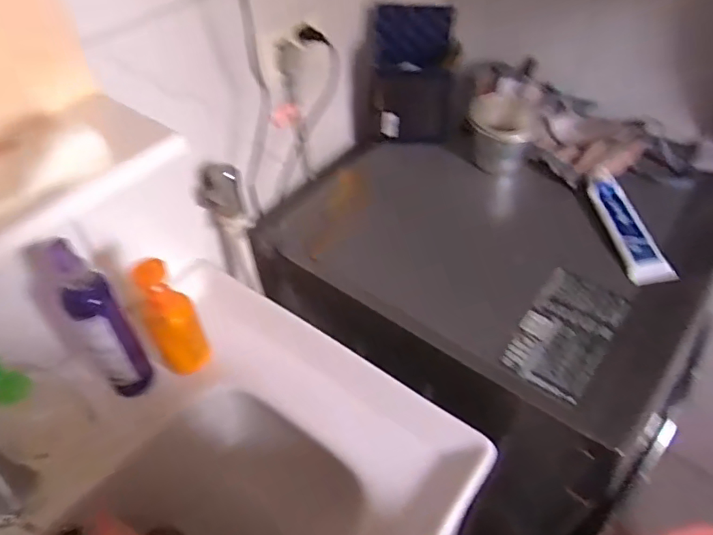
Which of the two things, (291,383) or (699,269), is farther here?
(699,269)

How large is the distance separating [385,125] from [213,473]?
0.58 metres

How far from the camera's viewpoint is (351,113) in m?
0.84

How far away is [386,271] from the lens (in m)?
0.78

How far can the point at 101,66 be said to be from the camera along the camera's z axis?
558mm

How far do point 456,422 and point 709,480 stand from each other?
41.12 inches

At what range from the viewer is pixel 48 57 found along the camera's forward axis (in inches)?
17.60

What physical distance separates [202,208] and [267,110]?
16.3 cm

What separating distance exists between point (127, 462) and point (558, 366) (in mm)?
513

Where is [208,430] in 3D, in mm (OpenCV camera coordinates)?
(-184, 203, 637)

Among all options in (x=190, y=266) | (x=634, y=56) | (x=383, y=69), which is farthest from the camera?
(x=634, y=56)

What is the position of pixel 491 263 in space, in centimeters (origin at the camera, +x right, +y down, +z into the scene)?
(19.4, -0.6, 73.5)

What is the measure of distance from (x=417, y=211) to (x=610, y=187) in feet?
0.91

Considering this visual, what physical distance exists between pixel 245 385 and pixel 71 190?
0.31 metres

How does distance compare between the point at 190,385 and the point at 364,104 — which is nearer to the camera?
the point at 190,385

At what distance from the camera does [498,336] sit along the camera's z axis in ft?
2.02

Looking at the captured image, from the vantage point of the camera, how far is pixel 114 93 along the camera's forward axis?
57.9 centimetres

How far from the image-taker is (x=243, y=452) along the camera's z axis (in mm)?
635

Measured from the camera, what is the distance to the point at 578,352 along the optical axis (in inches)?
22.91

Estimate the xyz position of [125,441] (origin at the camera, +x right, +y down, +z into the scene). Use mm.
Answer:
(-275, 207, 610)

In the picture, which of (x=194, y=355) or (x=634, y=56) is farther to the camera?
(x=634, y=56)

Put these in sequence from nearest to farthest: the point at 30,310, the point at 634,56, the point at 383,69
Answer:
the point at 30,310 < the point at 383,69 < the point at 634,56

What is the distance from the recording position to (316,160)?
85.0 cm
